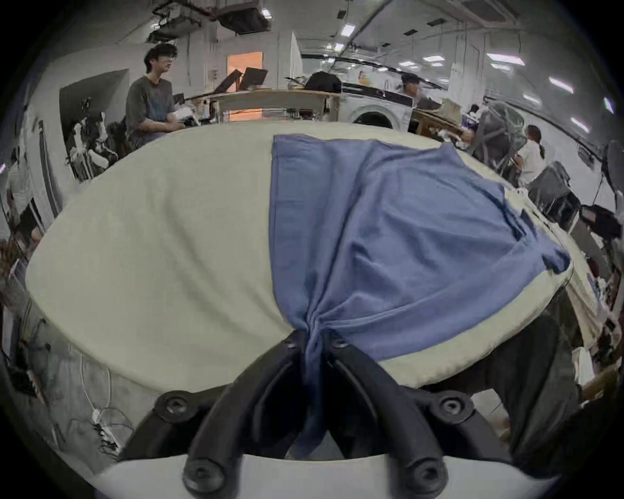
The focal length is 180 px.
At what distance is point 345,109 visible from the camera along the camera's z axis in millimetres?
1094

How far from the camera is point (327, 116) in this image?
3.824 ft

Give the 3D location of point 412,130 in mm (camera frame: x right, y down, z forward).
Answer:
(851, -1022, 1210)

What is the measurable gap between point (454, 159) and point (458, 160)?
18mm

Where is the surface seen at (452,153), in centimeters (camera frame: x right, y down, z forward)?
(41.6, -28.8, 39.9)

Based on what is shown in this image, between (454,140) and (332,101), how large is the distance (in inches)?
47.00

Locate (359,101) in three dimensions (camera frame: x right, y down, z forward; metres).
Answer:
(0.346, -1.088, 1.037)

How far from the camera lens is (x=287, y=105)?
100.0cm

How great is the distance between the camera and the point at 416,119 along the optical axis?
3.692 ft

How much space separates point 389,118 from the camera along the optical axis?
1.13 meters

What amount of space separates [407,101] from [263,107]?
1084 mm

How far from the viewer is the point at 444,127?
3.533 ft

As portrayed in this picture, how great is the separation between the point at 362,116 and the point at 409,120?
0.40 meters

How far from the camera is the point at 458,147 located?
119.2 centimetres

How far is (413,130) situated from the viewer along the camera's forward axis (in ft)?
3.99

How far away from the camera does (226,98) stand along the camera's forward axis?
0.84 metres
